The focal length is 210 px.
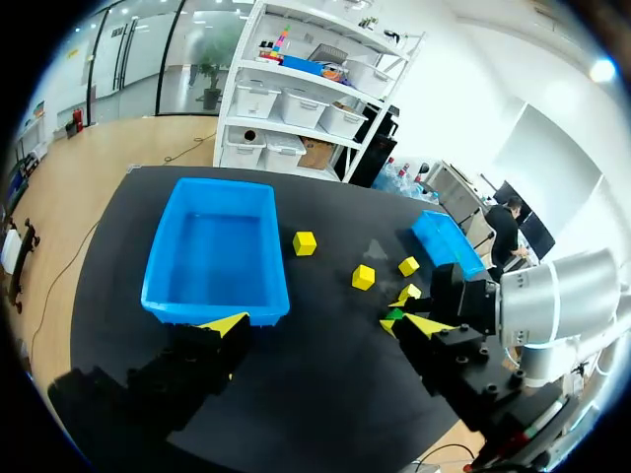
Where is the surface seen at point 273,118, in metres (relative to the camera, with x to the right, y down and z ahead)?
(-0.363, -0.862, 1.250)

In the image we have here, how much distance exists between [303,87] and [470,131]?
227.9 cm

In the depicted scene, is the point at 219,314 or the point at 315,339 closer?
the point at 219,314

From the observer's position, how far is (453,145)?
7.118 feet

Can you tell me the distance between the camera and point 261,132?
1.415 metres

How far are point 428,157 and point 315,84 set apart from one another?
5.428 feet

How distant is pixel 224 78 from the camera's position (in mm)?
1867

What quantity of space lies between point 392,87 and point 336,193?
1279 millimetres

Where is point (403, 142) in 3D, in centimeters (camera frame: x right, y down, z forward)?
(89.3, -112.2, 205.2)

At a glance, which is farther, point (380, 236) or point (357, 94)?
point (357, 94)

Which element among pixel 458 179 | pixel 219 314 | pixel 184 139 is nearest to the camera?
pixel 219 314

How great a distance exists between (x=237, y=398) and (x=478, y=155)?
3.613 metres

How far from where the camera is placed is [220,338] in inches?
2.69

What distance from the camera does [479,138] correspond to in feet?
6.966

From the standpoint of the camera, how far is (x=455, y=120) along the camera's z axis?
1.905 m

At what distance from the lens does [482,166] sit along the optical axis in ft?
8.271

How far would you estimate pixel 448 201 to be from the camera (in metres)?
2.480

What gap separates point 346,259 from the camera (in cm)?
40.2

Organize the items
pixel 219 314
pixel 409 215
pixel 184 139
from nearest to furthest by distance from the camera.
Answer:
pixel 219 314, pixel 409 215, pixel 184 139

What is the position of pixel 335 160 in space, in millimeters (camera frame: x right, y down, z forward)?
(106, -813, 1978)

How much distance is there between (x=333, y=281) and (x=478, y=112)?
3.099m

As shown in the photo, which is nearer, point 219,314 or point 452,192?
point 219,314

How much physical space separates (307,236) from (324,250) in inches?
2.08
